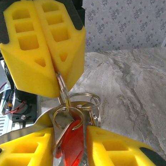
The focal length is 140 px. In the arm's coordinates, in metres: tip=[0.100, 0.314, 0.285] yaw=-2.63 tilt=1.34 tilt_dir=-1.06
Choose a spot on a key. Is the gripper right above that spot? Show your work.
Key: at (70, 144)
Going straight down, the gripper lands at: (70, 133)
Gap right in the picture: about 0.000 m
Gap up in the picture: about -0.007 m
Picture right, in the arm's axes = (cos(yaw), sin(yaw)) = (cos(-2.63), sin(-2.63)) = (-0.872, -0.490)
Picture up, in the arm's axes = (-sin(yaw), cos(yaw)) = (0.490, -0.872)
Move = gap right * picture right + gap up * picture up = 0.000 * (-0.872, -0.490) + (-0.007) * (0.490, -0.872) = (-0.003, 0.006) m
New position = tip + move = (0.100, 0.314) + (-0.003, 0.006) = (0.097, 0.320) m
Distance to move = sqrt((-0.003)^2 + 0.006^2) = 0.007 m
Lined up (within 0.02 m)? 0.007 < 0.02, so yes
